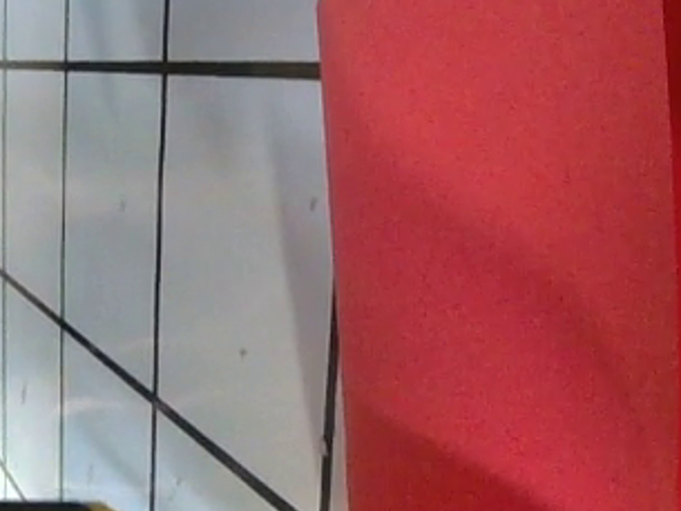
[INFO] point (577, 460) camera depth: 11.7 cm
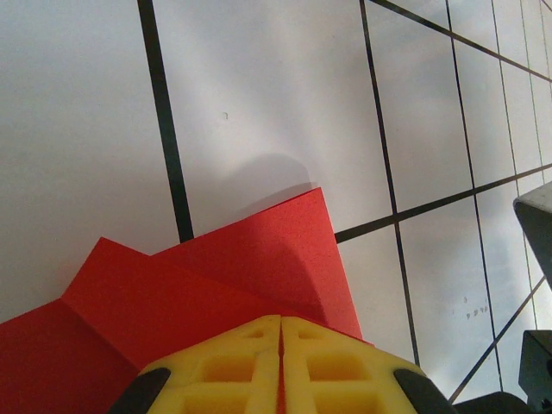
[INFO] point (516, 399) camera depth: 10.0 cm
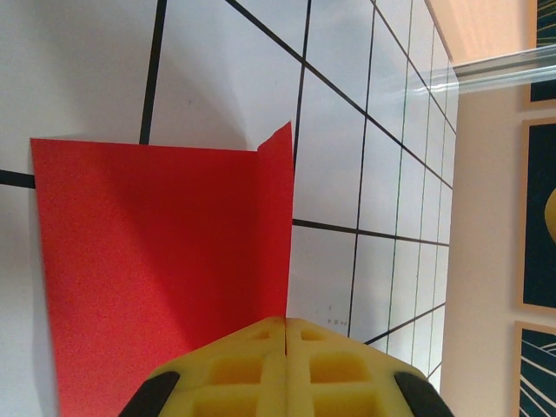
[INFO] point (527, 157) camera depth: 59.3 cm
